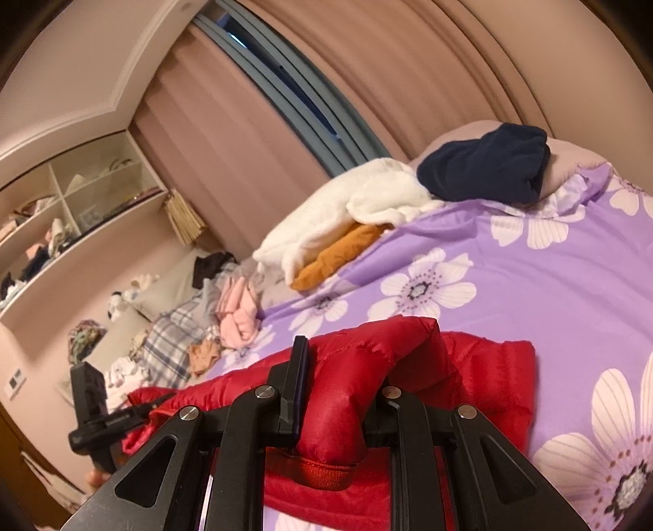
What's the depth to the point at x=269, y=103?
It's roughly 1.146 meters from the lens.
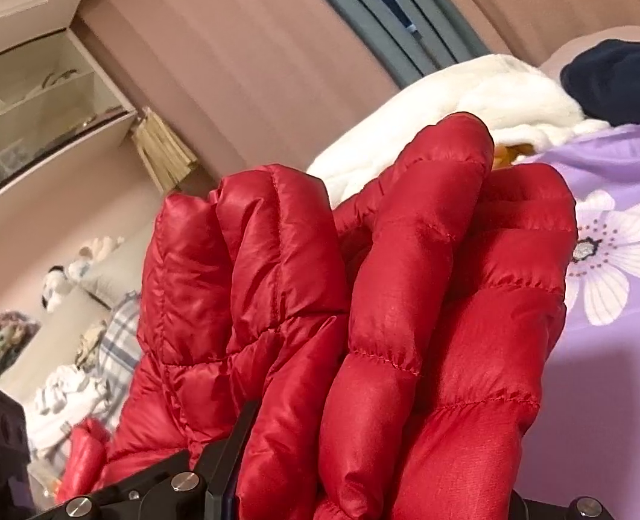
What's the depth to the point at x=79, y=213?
It's roughly 1.527 meters from the lens.
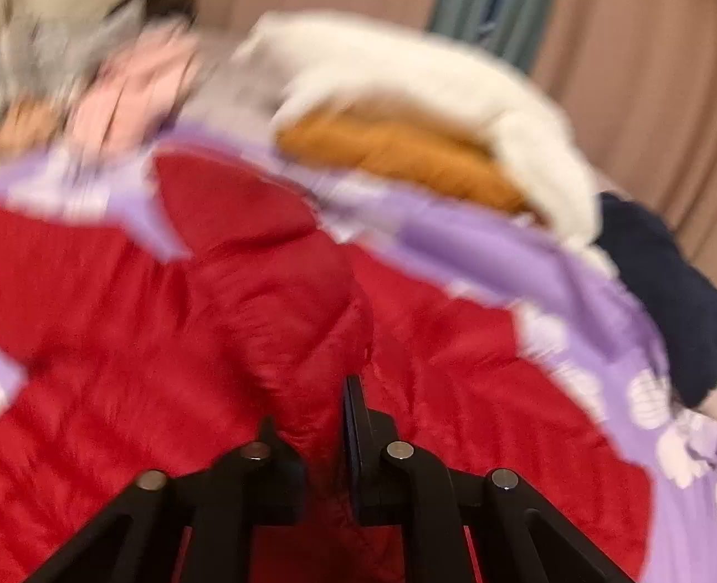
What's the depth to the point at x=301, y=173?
It's roughly 0.421 meters from the lens.
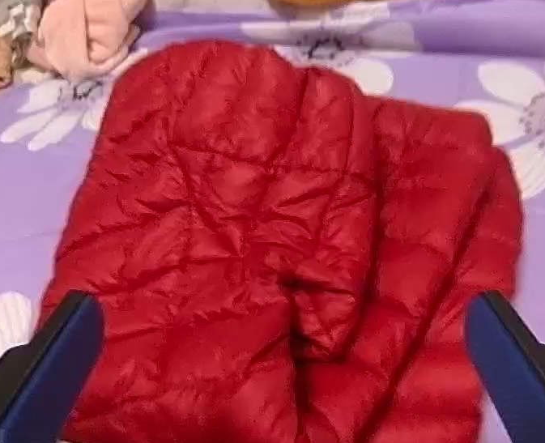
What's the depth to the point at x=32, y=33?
It's roughly 0.671 meters from the lens.
